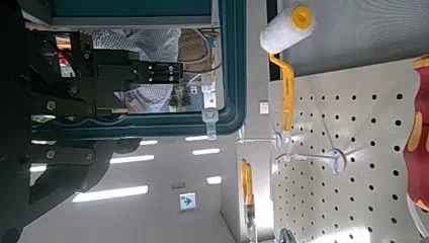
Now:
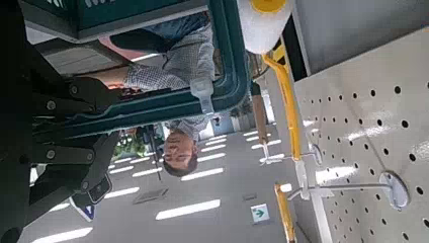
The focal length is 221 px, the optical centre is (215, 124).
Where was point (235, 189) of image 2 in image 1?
[165, 177]
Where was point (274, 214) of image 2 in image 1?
[201, 203]
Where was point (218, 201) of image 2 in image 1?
[145, 188]
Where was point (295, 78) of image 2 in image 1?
[270, 78]
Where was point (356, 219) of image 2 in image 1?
[301, 186]
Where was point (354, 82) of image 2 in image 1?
[324, 89]
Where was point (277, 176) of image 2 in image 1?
[208, 168]
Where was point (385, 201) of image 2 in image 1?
[328, 169]
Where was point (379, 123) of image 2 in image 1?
[337, 117]
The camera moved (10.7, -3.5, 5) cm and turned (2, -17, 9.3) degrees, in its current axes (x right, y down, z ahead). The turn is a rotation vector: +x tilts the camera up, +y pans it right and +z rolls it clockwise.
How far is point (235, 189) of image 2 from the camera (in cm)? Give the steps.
In image 1: (165, 177)
Lens distortion: small
Without the rotation = (165, 177) rotated by (-2, 17, -9.3) degrees = (241, 186)
Shift in x = 241 - 235 = 6 px, too small to triangulate
Estimated depth ≈ 397.2 cm
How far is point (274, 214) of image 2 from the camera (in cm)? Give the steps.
In image 1: (201, 203)
Lens distortion: small
Without the rotation = (201, 203) rotated by (-2, 17, -9.3) degrees = (282, 211)
Shift in x = 282 - 274 = 8 px, too small to triangulate
Estimated depth ≈ 331.3 cm
